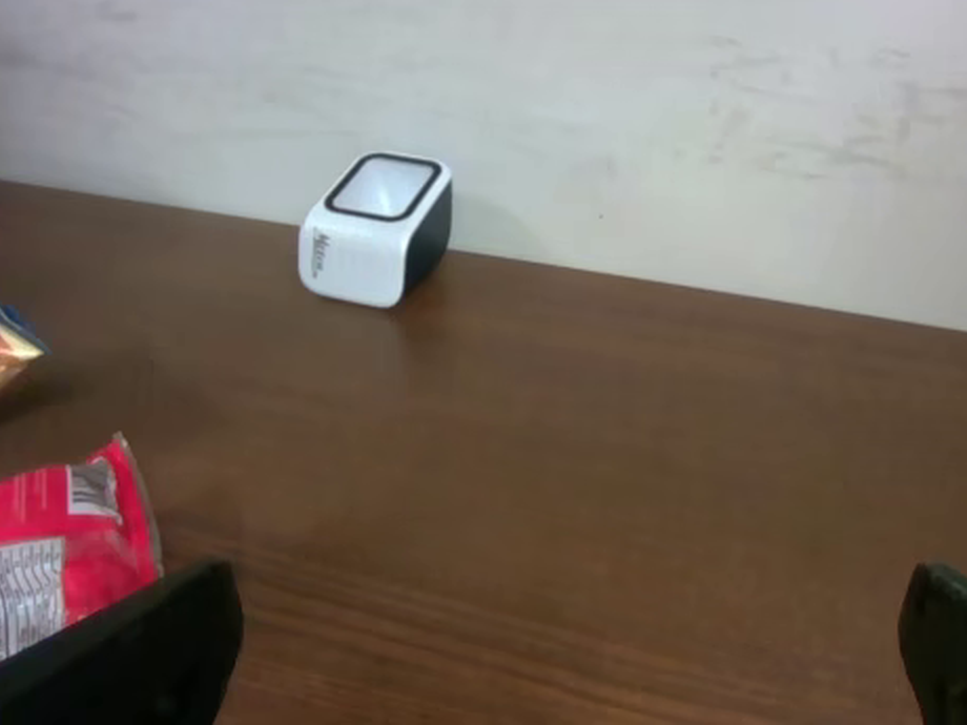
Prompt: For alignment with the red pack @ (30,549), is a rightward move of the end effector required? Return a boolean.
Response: false

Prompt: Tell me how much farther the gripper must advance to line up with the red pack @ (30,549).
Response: 121 mm

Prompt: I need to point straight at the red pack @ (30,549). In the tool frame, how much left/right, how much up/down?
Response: left 198 mm and down 100 mm

